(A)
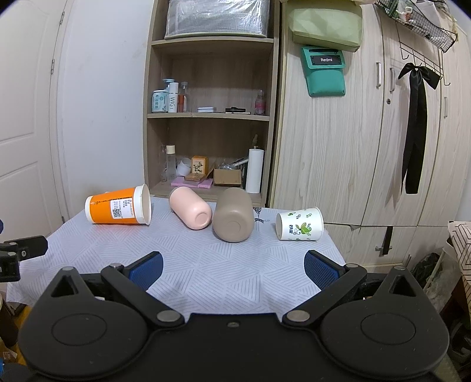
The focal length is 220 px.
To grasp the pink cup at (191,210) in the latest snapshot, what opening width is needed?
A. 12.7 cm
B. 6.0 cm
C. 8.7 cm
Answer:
B. 6.0 cm
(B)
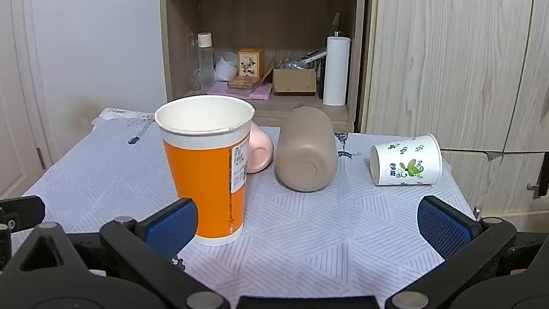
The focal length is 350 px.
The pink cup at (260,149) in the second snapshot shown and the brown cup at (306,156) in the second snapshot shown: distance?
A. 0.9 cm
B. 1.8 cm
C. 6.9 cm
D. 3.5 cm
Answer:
C. 6.9 cm
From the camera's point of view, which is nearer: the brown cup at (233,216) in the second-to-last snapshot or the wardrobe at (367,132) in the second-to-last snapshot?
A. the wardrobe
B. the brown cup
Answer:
B. the brown cup
